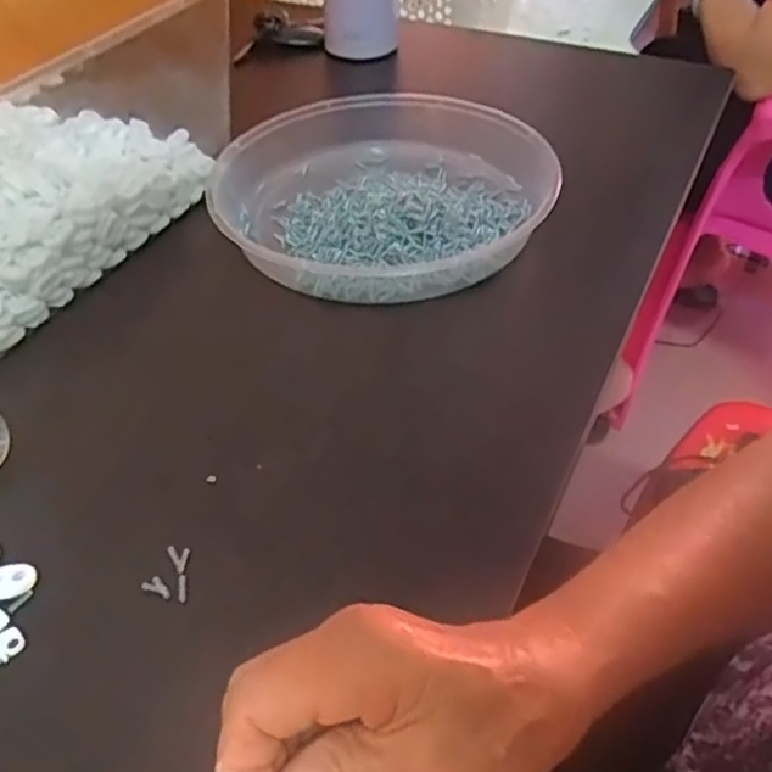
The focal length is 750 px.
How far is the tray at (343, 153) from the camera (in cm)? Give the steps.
Endpoints: (205, 189), (562, 187)
Actual size ~ 25.5 cm
Size in the image = sqrt((562 - 205)**2 + (189 - 187)**2) = 357 px
Distance = focal length * actual size / size in the image = 750 * 25.5 / 357 = 53.6 cm
